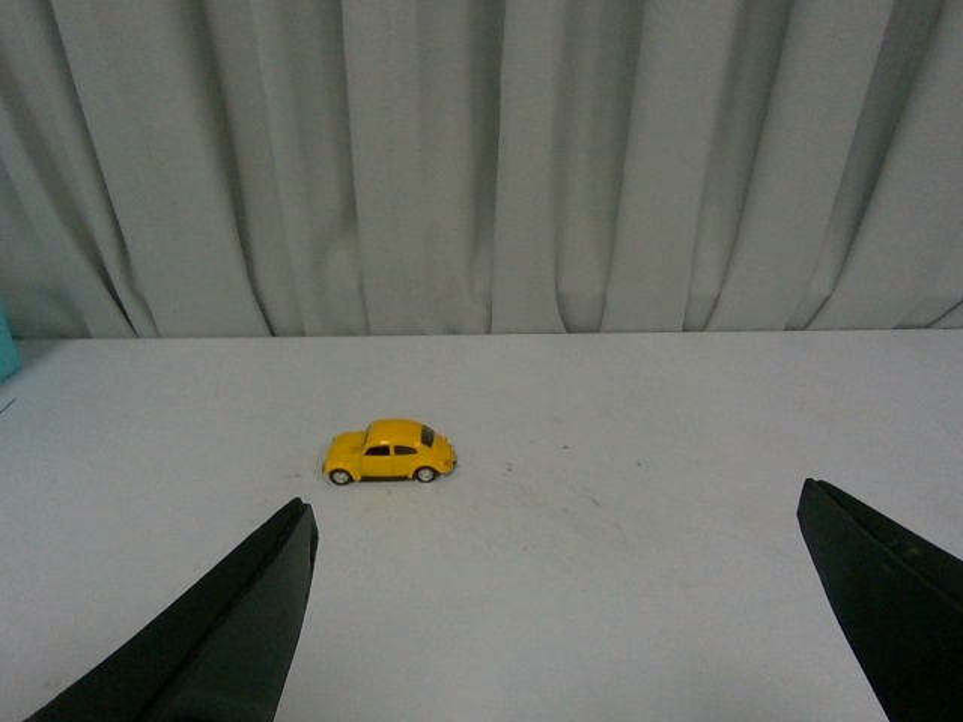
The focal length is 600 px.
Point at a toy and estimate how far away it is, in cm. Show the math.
Pixel: (396, 447)
Edges: (328, 453), (451, 449)
Apparent size = sqrt((451 - 328)^2 + (453 - 449)^2) = 123 px
Real size ≈ 9.6 cm
Distance from the camera = focal length * real size / apparent size = 600 * 9.6 / 123 = 46.8 cm
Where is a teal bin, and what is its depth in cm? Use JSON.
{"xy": [8, 354], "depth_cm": 63.1}
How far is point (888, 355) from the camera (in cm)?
68.7
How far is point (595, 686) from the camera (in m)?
0.338
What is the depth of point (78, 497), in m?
0.480
